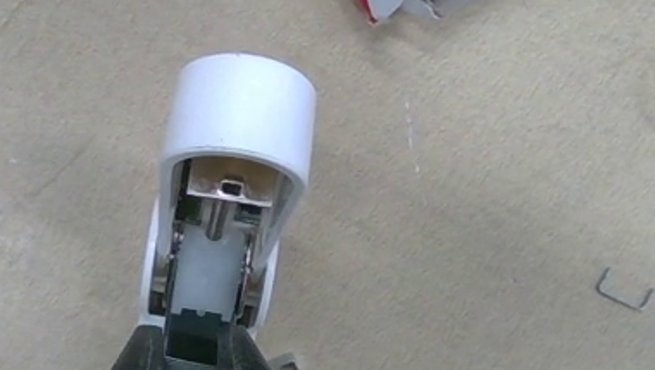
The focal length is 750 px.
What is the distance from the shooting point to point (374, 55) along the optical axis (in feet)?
0.58

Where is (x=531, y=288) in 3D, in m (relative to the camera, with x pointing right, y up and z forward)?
(0.048, -0.025, 0.189)

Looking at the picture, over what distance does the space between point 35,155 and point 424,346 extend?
0.10 metres

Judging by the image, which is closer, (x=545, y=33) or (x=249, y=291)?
(x=249, y=291)

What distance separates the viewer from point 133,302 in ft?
0.57

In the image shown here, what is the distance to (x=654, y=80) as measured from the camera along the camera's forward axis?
0.615 ft

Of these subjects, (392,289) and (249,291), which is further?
(392,289)

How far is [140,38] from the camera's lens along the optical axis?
16.9cm

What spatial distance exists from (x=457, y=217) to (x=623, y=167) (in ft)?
0.13

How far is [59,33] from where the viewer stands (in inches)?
6.53

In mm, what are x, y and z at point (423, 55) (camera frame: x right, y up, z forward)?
(21, 29, 179)

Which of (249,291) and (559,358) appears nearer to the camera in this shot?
(249,291)

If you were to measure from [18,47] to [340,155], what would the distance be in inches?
3.06

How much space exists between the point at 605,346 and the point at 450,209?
0.05m

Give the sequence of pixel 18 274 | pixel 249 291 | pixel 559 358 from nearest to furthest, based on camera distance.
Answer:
1. pixel 249 291
2. pixel 18 274
3. pixel 559 358

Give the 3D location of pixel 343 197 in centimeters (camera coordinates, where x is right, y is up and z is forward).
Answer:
(0.3, -0.3, 17.9)

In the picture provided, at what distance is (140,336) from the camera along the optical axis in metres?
0.13

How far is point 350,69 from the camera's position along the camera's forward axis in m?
0.18

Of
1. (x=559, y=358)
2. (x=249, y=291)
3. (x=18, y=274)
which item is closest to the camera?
(x=249, y=291)

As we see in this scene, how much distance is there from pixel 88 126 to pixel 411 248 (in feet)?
0.27

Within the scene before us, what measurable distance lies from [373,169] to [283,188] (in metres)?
0.07

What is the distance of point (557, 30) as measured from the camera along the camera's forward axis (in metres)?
0.18

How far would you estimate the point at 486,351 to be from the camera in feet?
0.62
